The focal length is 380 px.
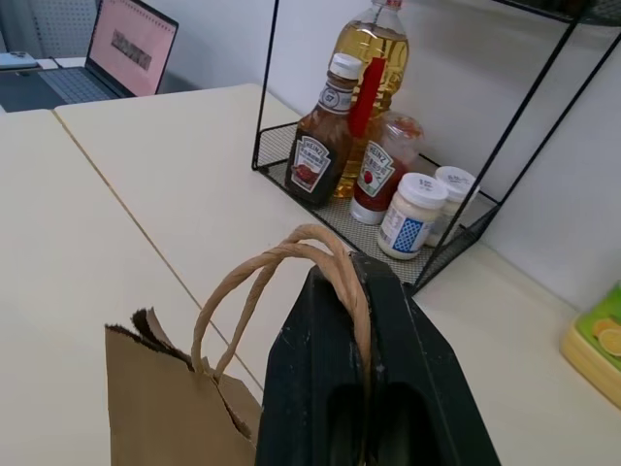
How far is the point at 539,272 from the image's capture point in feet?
1.675

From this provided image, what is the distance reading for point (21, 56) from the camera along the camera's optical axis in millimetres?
1025

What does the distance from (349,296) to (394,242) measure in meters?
0.409

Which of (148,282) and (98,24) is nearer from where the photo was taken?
(148,282)

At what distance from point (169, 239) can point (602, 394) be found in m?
0.488

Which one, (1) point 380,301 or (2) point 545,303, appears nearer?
(1) point 380,301

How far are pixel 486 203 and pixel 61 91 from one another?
3.293 feet

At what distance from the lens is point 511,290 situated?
491 mm

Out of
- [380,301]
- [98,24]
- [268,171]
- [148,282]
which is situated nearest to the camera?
[380,301]

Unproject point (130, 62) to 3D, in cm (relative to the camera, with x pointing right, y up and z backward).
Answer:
(-44.4, 43.8, -96.0)

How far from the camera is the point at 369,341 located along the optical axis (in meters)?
0.063

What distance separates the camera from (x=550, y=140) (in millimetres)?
446

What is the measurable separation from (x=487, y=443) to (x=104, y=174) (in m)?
0.527

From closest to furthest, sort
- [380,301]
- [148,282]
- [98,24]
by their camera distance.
[380,301] → [148,282] → [98,24]

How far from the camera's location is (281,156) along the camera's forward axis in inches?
23.49

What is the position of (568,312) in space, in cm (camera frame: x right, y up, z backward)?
(33.5, -9.8, -48.5)

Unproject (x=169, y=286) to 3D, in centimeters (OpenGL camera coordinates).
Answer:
(-13.4, -5.1, -37.6)

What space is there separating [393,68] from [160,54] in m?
0.673

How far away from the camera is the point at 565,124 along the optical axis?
1.408ft

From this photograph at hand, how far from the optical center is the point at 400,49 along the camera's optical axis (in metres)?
0.433

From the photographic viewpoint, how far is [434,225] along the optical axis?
18.91 inches

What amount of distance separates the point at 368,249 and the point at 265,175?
18.8 cm
